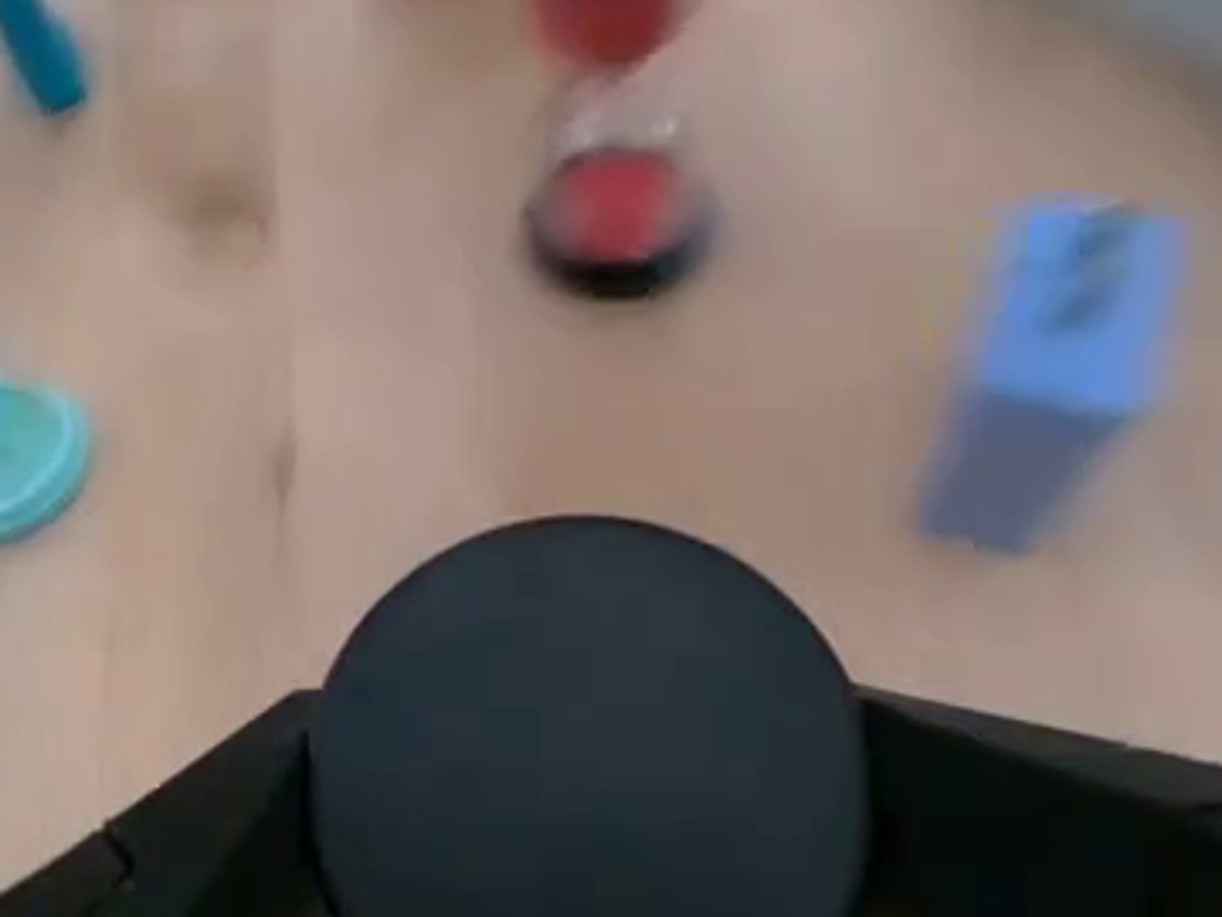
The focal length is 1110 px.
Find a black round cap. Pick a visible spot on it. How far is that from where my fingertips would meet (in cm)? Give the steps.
Where the fingertips would meet: pixel (587, 740), depth: about 10.9 cm
Black round cap: pixel (595, 776), depth: about 8.7 cm
Forward = object depth - fingertip depth = 8.7 - 10.9 = -2.2 cm
Right of the fingertips: about -0.2 cm
Down from the fingertips: about -0.1 cm
Total distance = sqrt(forward^2 + right^2 + down^2) = sqrt((-2.2)^2 + (-0.2)^2 + (-0.1)^2) = 2.2 cm
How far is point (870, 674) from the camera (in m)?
0.221
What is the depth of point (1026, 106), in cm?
28.5
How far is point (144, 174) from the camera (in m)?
0.313
